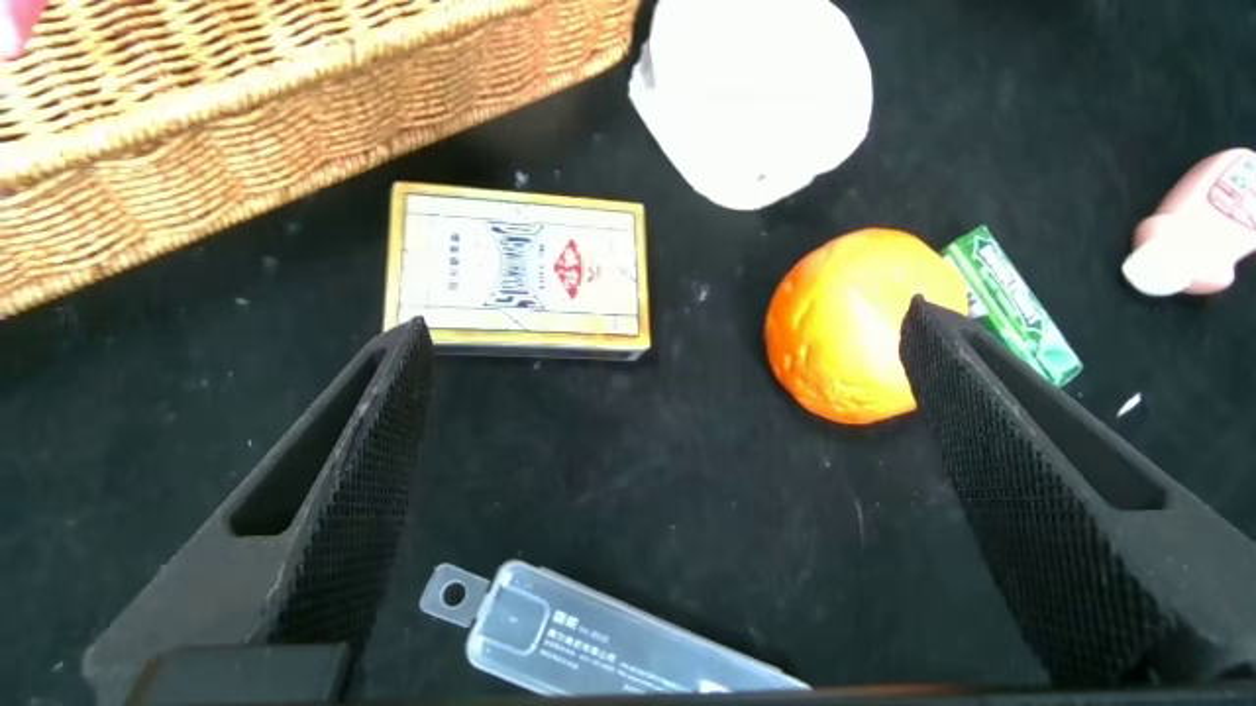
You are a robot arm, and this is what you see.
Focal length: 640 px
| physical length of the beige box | 9.5 cm |
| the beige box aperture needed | 6.3 cm |
